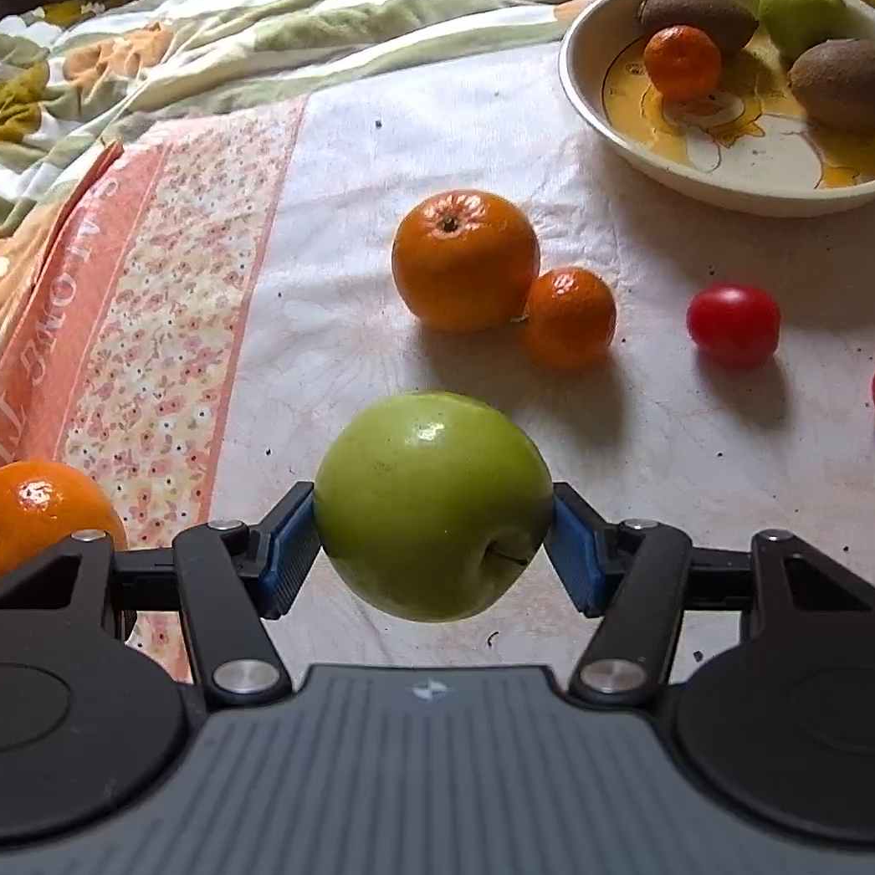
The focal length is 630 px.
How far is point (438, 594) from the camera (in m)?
0.113
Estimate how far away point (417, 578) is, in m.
0.111
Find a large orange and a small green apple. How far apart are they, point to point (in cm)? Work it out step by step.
Large orange: pixel (467, 250), depth ≈ 22.8 cm
Small green apple: pixel (434, 496), depth ≈ 11.0 cm
Difference across the image ≈ 6.4 cm
Depth difference = 22.8 - 11.0 = 11.8 cm
Distance = sqrt(difference across the image^2 + depth difference^2) = sqrt(6.4^2 + 11.8^2) = 13.4 cm
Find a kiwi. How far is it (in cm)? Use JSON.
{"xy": [847, 84], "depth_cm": 22.0}
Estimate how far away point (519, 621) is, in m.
0.193
